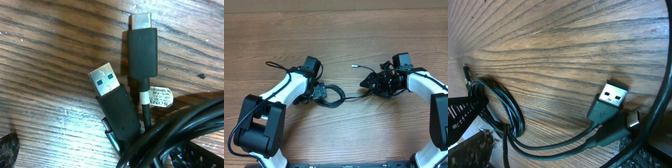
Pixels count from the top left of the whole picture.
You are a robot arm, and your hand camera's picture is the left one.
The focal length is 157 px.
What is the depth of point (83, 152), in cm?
10.0
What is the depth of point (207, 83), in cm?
8.1
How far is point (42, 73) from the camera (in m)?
0.08
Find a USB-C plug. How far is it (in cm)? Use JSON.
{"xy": [141, 43], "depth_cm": 6.9}
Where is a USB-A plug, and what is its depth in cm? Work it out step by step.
Pixel: (106, 82)
Opposite edges: (98, 67), (110, 90)
Size in pixels = sqrt((110 - 98)^2 + (90 - 67)^2) = 26 px
Actual size ≈ 1.3 cm
Depth = focal length * actual size / size in pixels = 157 * 1.3 / 26 = 7.8 cm
